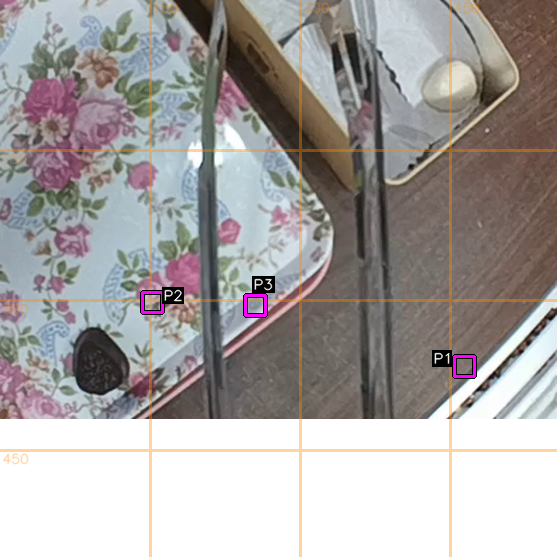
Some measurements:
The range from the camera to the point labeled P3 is 24.0 cm.
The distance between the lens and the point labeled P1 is 27.9 cm.
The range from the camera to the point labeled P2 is 23.9 cm.
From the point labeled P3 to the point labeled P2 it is 5.4 cm.
